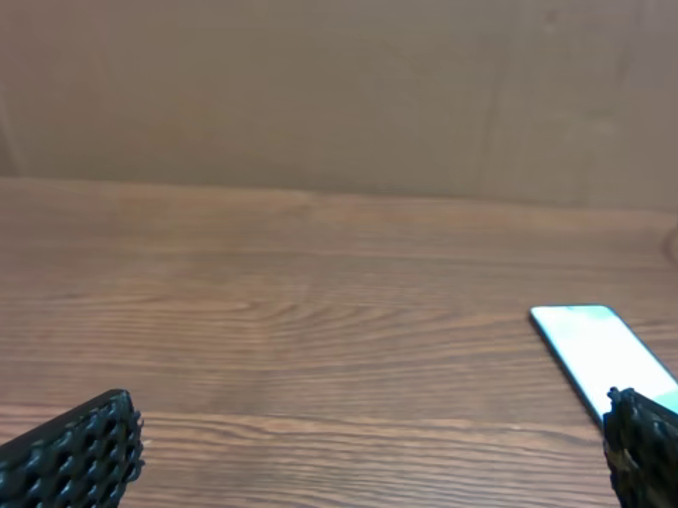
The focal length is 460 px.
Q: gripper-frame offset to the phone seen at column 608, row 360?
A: right by 19.0 centimeters; down by 15.4 centimeters; forward by 20.7 centimeters
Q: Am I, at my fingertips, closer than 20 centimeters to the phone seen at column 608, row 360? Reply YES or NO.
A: NO
